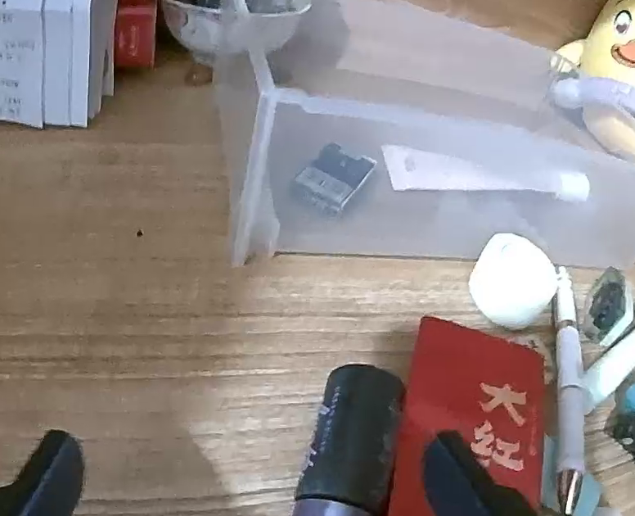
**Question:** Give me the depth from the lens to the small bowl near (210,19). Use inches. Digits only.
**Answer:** 10.9

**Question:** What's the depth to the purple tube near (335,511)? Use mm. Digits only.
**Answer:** 116

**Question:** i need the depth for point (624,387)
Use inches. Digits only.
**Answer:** 8.1

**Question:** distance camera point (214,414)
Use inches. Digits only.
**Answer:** 6.0

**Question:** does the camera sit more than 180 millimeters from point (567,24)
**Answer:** Yes.

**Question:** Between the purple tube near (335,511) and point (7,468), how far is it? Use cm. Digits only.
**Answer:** 9.8

